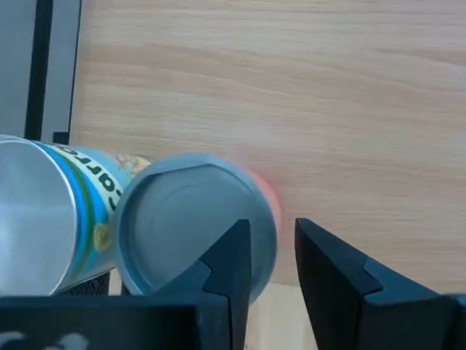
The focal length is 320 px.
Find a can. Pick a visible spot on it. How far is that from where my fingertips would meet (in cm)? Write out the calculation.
Where the fingertips would meet: pixel (272, 233), depth: about 11.0 cm
Can: pixel (193, 193), depth: about 12.3 cm
Forward = object depth - fingertip depth = 12.3 - 11.0 = 1.3 cm
Right of the fingertips: about -2.9 cm
Down from the fingertips: about -1.3 cm
Distance = sqrt(forward^2 + right^2 + down^2) = sqrt(1.3^2 + (-2.9)^2 + (-1.3)^2) = 3.4 cm
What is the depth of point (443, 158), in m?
0.18
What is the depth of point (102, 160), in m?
0.14
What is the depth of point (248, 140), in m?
0.21
